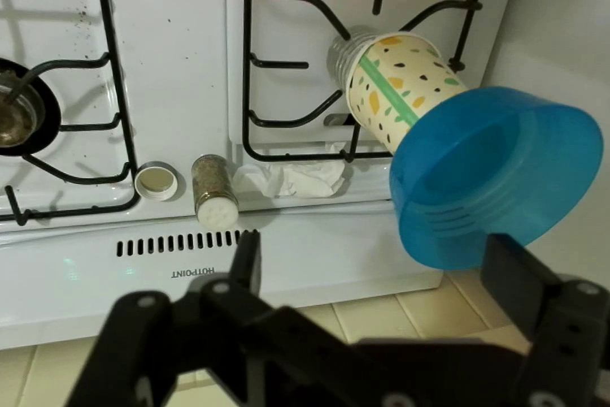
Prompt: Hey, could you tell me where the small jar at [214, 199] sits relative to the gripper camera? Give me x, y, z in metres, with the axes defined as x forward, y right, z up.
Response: (0.393, -0.074, 0.005)

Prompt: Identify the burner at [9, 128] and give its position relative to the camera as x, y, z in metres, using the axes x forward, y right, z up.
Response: (0.398, -0.272, 0.074)

